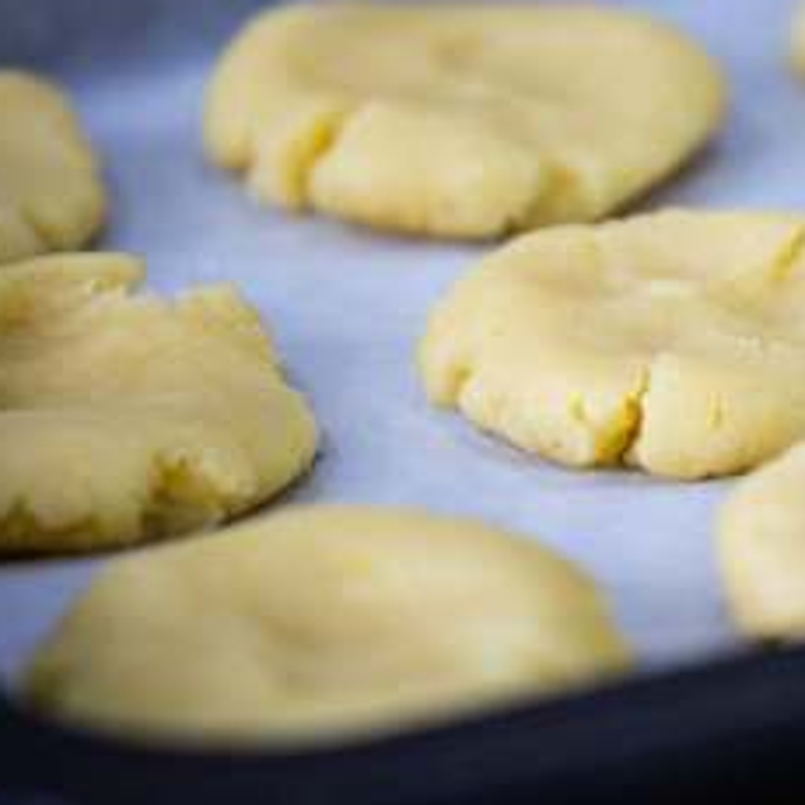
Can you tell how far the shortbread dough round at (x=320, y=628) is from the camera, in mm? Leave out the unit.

357

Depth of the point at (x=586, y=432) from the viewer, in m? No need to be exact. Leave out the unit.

0.41

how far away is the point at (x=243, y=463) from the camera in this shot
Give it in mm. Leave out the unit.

401

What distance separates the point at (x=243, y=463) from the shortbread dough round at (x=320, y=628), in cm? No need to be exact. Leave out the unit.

5

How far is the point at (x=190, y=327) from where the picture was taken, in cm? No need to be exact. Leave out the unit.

43

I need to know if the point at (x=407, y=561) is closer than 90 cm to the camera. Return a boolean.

true

